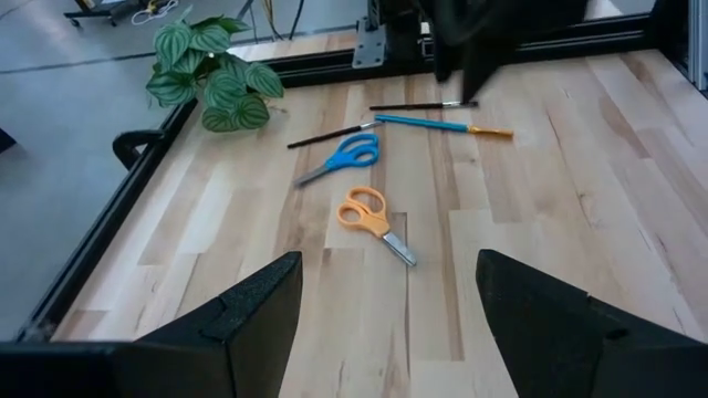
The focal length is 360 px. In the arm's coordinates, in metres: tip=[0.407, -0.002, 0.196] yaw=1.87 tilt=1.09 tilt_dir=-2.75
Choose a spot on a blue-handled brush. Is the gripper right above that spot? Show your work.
Blue-handled brush: pixel (444, 125)
Spot straight below the gripper: below the image
Offset right in the image ≈ 0.068 m
Offset up in the image ≈ 0.326 m
Image right, in the arm's axes = (cos(yaw), sin(yaw)) = (cos(1.87), sin(1.87)) = (-0.295, 0.956)
Image up, in the arm's axes = (-sin(yaw), cos(yaw)) = (-0.956, -0.295)
Move = offset right × image right + offset up × image up = 0.068 × (-0.295, 0.956) + 0.326 × (-0.956, -0.295) = (-0.332, -0.031) m
Goal = tip + move = (0.407, -0.002) + (-0.332, -0.031) = (0.075, -0.033) m
Length of the move = √((-0.332)² + (-0.031)²) = 0.333 m
Lined up (within 0.02 m)? 0.333 ≥ 0.02, so no
